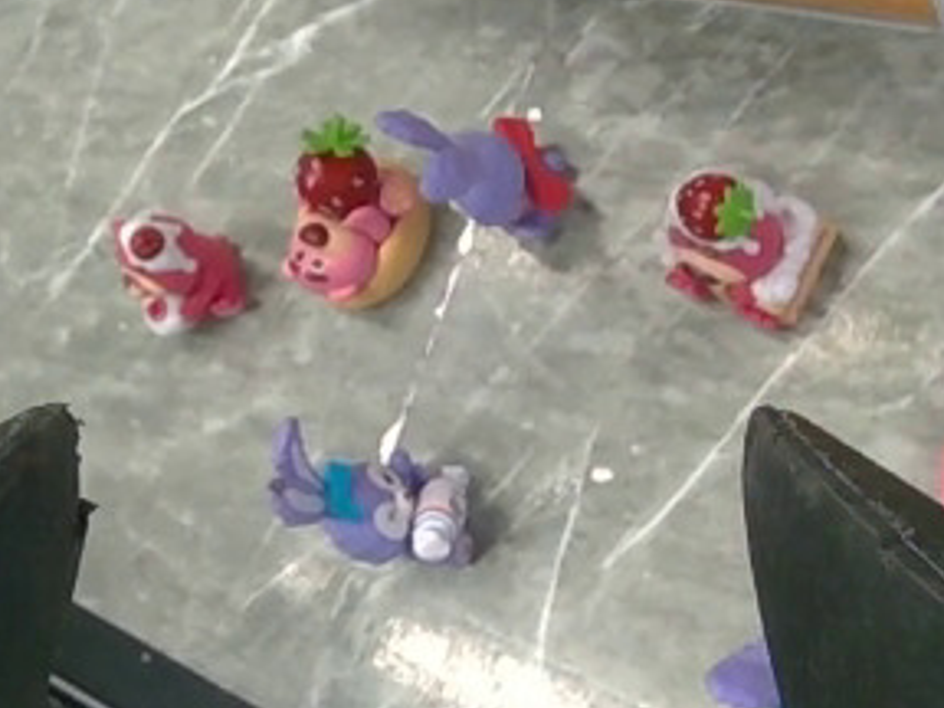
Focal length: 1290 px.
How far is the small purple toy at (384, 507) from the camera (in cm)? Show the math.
Real size ≈ 6.9 cm
Endpoints: (273, 476), (463, 529)
Size in pixels = √((463 − 273)² + (529 − 476)²) = 197 px
Distance = focal length × real size / size in pixels = 1290 × 6.9 / 197 = 45.2 cm
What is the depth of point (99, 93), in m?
0.613
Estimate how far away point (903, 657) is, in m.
0.095
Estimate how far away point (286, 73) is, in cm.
56.5
